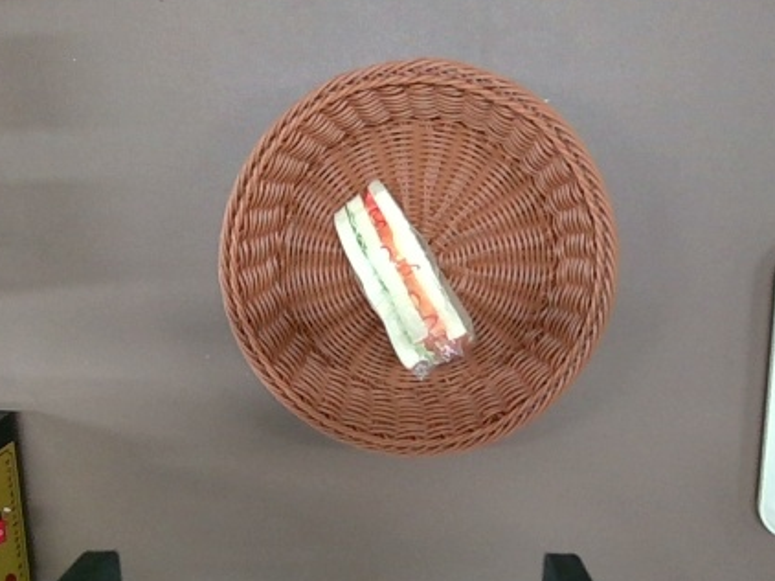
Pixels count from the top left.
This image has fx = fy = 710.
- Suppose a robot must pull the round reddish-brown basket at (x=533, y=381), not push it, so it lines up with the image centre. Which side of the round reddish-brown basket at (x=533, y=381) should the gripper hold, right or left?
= left
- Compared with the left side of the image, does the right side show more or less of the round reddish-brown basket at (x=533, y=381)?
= more
